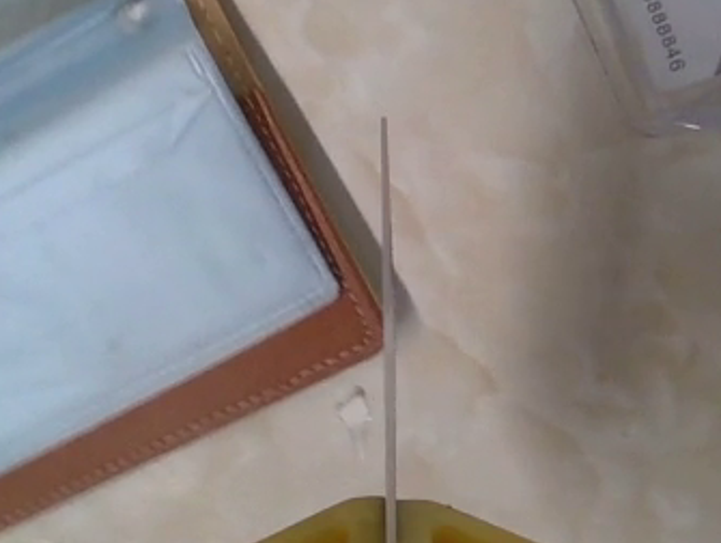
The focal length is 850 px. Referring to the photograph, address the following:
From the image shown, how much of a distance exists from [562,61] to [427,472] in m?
0.093

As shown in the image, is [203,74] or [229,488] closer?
[203,74]

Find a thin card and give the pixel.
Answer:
(390, 345)

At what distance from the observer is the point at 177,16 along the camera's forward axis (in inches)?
6.17

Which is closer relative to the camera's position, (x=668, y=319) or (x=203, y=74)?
(x=203, y=74)

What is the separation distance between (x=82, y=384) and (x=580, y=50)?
0.391ft

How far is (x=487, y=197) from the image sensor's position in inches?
6.76

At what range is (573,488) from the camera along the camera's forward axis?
18.9 centimetres

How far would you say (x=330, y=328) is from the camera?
6.74 inches

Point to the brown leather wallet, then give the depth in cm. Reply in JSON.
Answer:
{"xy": [164, 419], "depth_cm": 18.0}

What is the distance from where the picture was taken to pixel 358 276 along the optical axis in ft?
0.561

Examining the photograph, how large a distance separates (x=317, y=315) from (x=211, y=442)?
0.140ft

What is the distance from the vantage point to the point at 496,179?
6.72 inches

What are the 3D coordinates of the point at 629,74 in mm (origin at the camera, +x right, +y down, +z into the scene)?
(53, -39, 163)

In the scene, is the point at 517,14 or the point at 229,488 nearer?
the point at 517,14

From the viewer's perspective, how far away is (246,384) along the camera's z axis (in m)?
0.176

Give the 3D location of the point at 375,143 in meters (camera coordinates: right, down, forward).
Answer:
(0.003, -0.026, 0.170)

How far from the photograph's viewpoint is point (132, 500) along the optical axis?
0.196 m

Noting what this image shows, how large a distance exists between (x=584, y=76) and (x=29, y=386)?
4.98 inches
